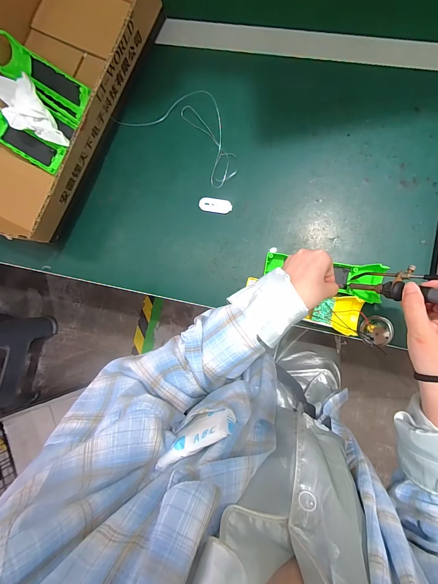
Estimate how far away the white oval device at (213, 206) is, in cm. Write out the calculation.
Edge pixels: (198, 203), (232, 208)
Actual size ≈ 5.2 cm
Apparent size = √((232 − 198)² + (208 − 203)²) = 34 px
Focal length ≈ 280 px
Depth = focal length × actual size ÷ apparent size = 280 × 5.2 ÷ 34 = 42.8 cm
